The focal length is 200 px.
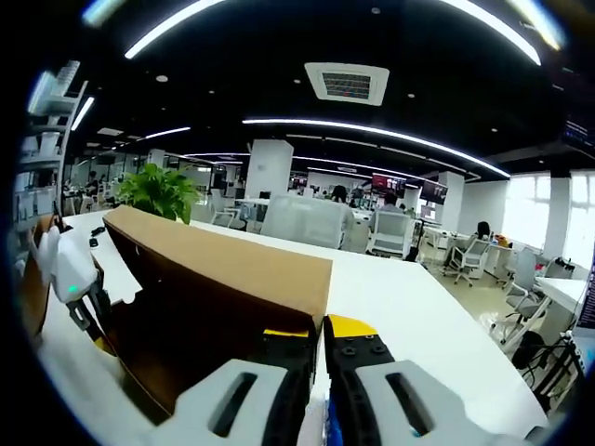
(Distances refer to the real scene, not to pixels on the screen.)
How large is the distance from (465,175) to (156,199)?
6.710 meters

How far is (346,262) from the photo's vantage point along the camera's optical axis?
0.836 metres

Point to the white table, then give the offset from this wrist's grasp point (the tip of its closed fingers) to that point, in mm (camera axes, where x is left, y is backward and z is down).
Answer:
(419,308), offset (-314, -358, 187)

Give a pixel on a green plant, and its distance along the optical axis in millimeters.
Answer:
(160,193), 543 millimeters

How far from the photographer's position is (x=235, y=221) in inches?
129.28

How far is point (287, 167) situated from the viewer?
477.2cm

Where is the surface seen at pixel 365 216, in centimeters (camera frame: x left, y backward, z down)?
(-89.1, -310.2, -18.3)

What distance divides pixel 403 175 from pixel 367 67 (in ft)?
12.663

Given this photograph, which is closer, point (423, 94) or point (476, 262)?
point (423, 94)

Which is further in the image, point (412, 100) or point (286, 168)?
point (286, 168)

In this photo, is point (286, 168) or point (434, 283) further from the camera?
point (286, 168)

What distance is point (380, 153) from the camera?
15.764 feet

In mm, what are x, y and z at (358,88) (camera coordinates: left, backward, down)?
(-640, -2112, -1879)

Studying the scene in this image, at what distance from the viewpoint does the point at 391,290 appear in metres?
0.603

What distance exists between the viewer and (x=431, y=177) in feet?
16.530

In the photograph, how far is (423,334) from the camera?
359 millimetres

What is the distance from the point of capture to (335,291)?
56.2 centimetres

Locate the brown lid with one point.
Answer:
(214, 279)

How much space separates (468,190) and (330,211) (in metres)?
5.911

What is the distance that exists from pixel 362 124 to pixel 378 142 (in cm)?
116.9
